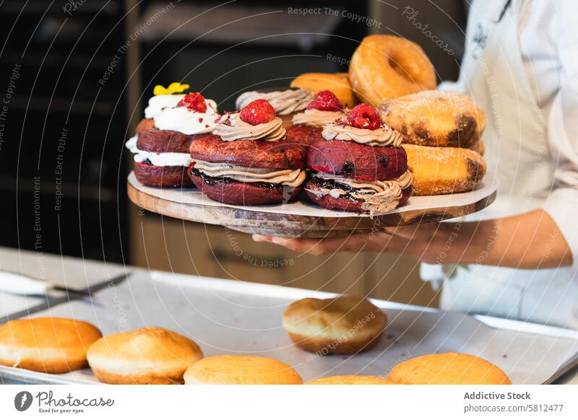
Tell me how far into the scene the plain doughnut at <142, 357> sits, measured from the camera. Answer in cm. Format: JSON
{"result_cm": 85.7}

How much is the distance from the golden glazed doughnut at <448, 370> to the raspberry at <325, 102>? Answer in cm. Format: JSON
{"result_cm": 24.8}

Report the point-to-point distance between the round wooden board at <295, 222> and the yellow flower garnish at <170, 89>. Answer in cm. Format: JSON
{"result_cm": 22.0}

